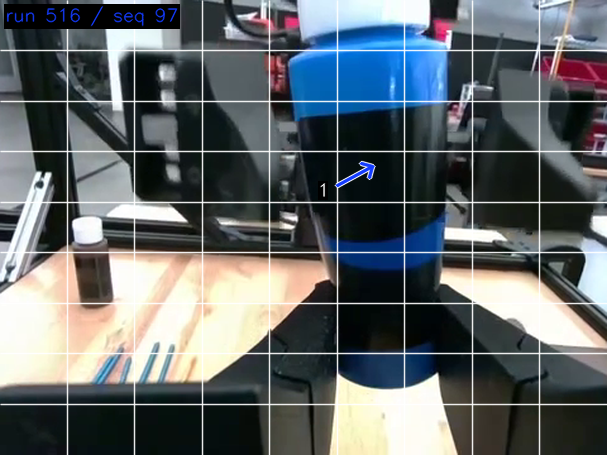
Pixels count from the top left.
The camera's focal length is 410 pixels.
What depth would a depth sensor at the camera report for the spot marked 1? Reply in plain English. Measured from the camera, the spot marked 1 is 83 mm away.
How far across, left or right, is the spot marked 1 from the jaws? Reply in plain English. In the left-right direction, the spot marked 1 is displaced from the claw by 5 mm left.
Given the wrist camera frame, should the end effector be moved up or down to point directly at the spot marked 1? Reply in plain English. Per the wrist feed, pointing the jaws at the spot marked 1 needs a move up.
